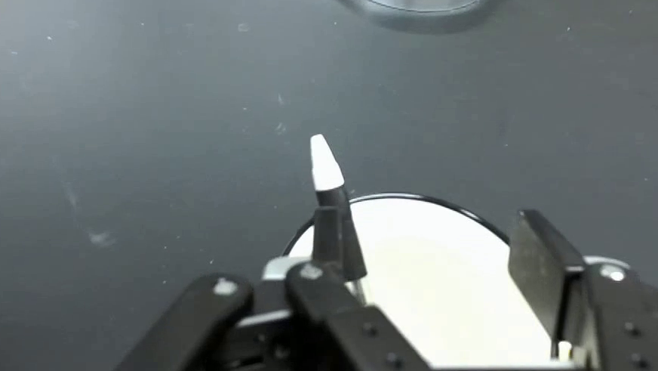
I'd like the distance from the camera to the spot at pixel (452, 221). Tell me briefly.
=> Maybe 8.1 inches.
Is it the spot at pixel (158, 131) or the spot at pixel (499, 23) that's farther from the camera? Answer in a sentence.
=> The more distant is the spot at pixel (499, 23).
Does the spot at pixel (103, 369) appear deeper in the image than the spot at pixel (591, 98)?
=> No.
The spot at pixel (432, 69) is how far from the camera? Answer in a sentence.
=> The depth is 16.1 inches.
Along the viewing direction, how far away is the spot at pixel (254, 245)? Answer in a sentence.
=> I'd say 11.7 inches.
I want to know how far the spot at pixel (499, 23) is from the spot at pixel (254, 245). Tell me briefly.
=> 11.5 inches or so.
